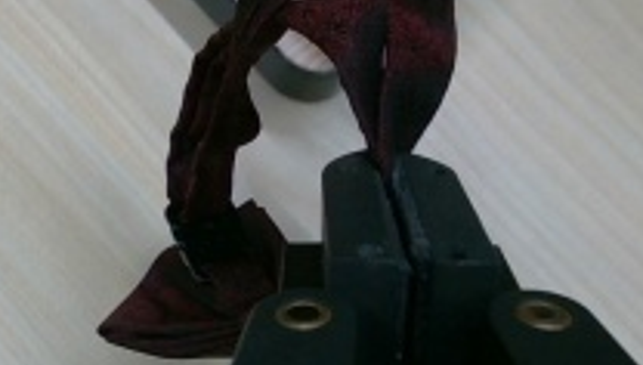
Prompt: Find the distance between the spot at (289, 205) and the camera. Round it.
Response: 0.24 m.

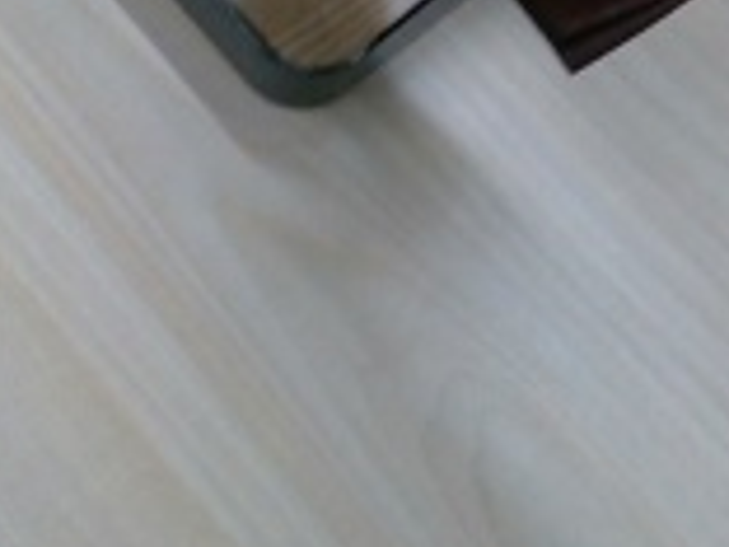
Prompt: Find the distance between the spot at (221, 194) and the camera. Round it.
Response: 0.27 m.

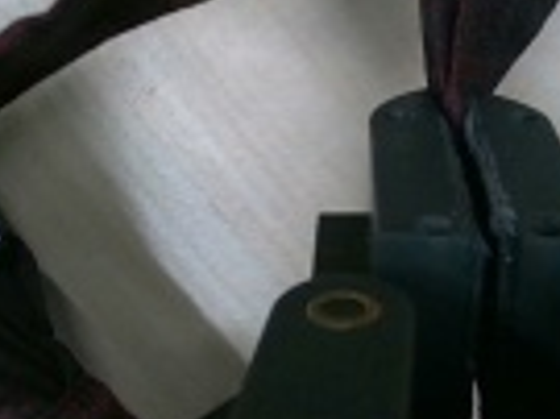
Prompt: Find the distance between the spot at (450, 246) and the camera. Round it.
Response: 0.08 m.

